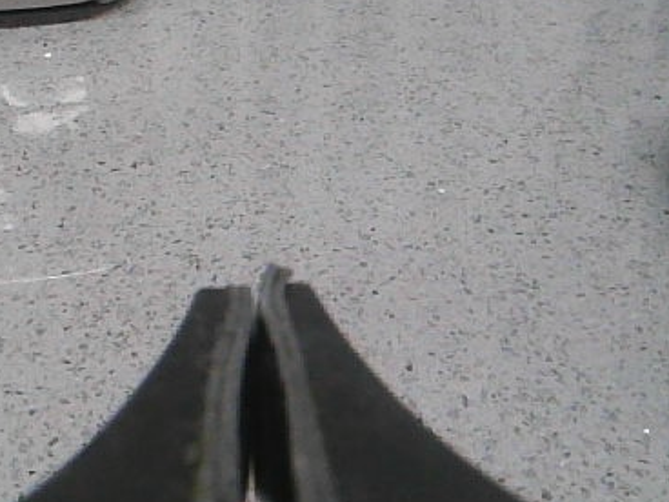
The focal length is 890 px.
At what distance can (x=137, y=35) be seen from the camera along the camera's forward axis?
435 mm

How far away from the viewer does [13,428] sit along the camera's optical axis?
27.2 cm

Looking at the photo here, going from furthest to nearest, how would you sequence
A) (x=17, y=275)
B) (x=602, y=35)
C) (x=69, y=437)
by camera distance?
(x=602, y=35)
(x=17, y=275)
(x=69, y=437)

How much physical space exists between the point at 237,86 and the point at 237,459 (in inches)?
13.33

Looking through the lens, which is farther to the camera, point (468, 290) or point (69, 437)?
point (468, 290)

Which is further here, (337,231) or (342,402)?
(337,231)

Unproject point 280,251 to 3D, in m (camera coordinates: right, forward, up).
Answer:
(-0.020, 0.332, 0.000)

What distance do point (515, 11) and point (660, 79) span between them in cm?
8.3

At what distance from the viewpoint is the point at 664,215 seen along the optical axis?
1.186 feet

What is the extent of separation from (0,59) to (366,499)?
0.394 meters

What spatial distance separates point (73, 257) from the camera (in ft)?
1.060

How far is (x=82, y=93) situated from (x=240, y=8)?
0.108 meters

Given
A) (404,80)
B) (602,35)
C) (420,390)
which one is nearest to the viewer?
(420,390)

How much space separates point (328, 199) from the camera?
0.356 meters

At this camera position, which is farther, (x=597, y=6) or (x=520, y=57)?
(x=597, y=6)

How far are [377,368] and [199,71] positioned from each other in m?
0.186

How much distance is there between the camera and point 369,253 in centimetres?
33.5

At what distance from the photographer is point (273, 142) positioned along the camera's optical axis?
379 mm

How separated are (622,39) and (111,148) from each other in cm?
26.3

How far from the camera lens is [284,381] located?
0.094 meters

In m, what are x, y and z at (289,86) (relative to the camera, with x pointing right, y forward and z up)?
(-0.020, 0.411, 0.077)

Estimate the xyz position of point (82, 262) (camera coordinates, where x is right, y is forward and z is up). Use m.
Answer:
(-0.092, 0.321, -0.005)

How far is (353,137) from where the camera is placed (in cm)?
38.6
